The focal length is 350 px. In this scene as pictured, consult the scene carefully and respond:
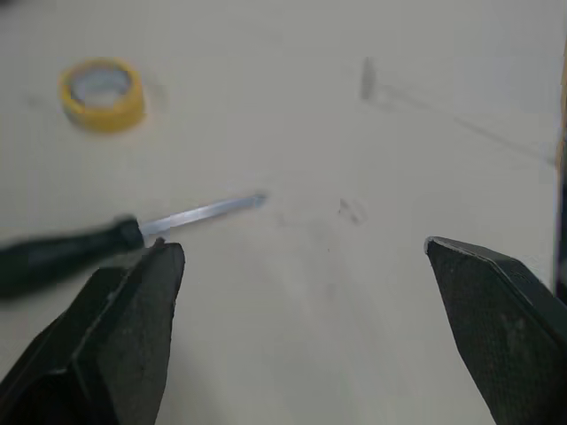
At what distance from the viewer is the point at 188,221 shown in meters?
0.192

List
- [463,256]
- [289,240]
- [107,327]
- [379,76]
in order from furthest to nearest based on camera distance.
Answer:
[379,76] → [289,240] → [463,256] → [107,327]

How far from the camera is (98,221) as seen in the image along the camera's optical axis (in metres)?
0.185

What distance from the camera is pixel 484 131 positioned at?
265mm

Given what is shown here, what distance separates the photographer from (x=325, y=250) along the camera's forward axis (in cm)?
19.7

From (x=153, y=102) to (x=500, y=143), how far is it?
0.841 ft

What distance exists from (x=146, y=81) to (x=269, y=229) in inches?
5.40

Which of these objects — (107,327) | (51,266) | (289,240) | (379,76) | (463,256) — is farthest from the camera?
(379,76)

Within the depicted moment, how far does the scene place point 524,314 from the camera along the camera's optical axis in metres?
0.061

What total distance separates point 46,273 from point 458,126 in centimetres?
28.3

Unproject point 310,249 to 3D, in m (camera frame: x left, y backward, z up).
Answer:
(-0.016, -0.197, -0.021)

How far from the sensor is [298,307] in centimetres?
17.7

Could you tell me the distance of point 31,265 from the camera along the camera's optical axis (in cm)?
15.9

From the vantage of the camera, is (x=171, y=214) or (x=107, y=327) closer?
(x=107, y=327)

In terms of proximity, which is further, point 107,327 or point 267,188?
point 267,188

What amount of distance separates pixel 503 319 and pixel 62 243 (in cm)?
17.7

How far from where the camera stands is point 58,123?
8.35 inches

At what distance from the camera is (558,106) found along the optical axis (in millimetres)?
294

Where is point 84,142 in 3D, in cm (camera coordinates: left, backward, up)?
(12.0, -20.8, 4.2)

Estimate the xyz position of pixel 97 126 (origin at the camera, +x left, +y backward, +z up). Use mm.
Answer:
(114, -212, 54)

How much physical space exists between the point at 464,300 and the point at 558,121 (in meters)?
0.298

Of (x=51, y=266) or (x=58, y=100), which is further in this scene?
(x=58, y=100)

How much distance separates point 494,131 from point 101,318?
29.8 cm
